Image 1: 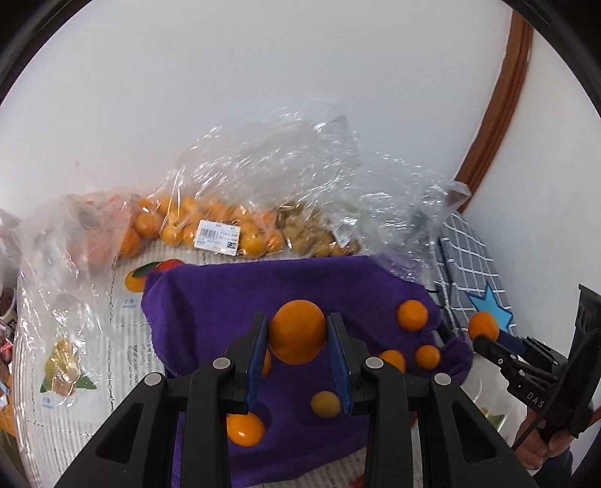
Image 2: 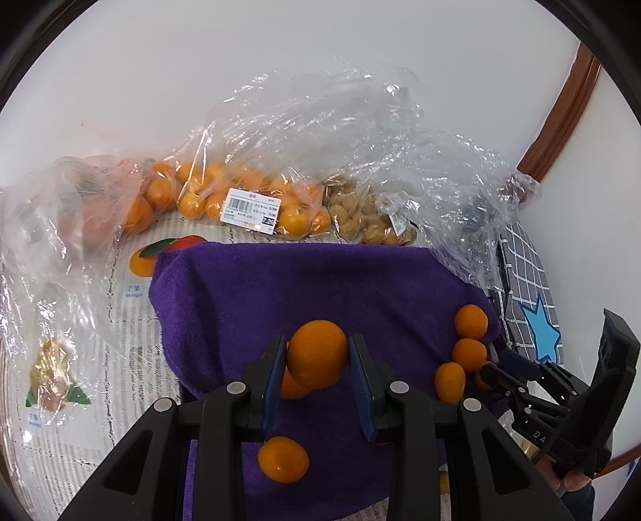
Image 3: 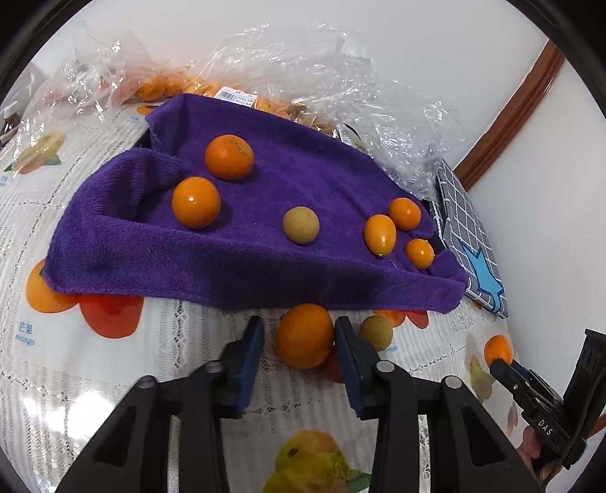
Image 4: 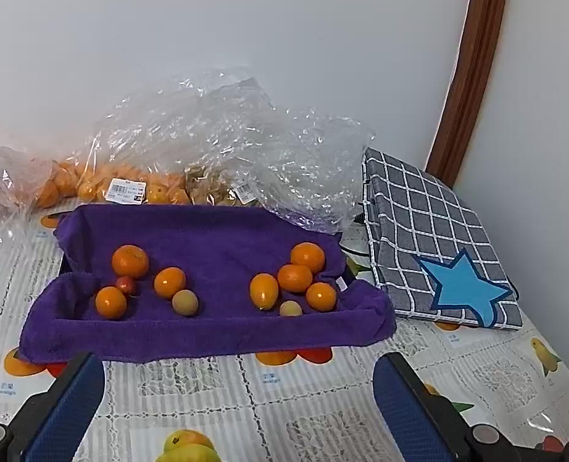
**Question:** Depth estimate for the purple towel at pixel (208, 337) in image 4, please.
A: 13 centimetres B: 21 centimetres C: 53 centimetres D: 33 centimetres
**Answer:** D

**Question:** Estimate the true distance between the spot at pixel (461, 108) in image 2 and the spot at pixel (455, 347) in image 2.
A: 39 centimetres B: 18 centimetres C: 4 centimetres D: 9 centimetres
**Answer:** A

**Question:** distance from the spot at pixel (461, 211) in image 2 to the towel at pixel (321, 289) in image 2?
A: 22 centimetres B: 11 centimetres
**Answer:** A

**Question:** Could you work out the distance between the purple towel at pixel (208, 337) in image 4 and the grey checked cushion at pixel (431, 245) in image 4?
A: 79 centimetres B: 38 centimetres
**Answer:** B

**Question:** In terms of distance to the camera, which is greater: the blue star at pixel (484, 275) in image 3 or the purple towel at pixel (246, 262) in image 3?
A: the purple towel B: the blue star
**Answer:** B

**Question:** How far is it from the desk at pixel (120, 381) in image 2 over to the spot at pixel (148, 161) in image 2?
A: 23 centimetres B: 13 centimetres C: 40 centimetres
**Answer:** A

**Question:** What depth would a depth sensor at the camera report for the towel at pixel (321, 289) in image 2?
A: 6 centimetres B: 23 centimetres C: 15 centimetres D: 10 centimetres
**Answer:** B

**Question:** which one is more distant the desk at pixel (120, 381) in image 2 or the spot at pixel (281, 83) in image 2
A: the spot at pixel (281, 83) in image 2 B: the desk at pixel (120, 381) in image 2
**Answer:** A

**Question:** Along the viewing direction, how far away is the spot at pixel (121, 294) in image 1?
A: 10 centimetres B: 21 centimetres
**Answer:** B

